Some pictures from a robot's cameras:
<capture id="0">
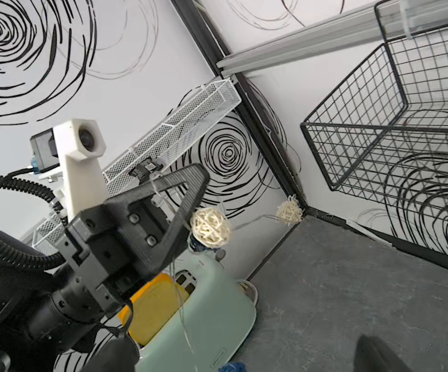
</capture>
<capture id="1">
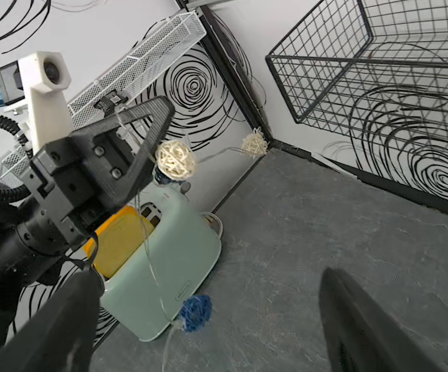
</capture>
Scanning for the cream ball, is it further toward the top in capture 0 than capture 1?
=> No
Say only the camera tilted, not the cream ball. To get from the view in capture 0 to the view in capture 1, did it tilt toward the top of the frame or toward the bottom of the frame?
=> Toward the bottom of the frame
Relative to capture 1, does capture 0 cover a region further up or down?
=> Up
